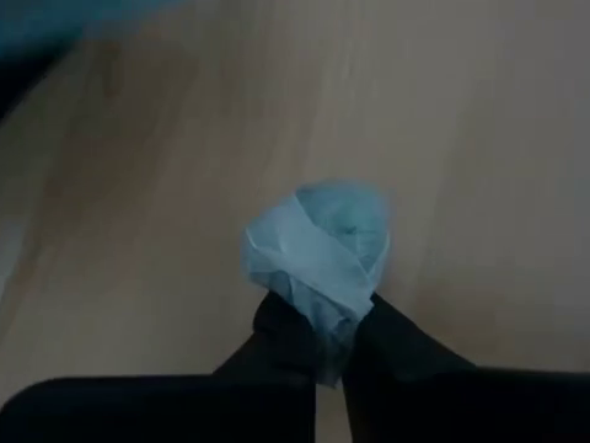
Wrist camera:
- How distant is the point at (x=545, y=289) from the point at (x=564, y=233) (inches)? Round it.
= 1
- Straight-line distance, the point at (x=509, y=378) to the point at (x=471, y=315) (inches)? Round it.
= 5
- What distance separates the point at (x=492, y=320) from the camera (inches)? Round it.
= 6
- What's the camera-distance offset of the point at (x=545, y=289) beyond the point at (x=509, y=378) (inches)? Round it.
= 4
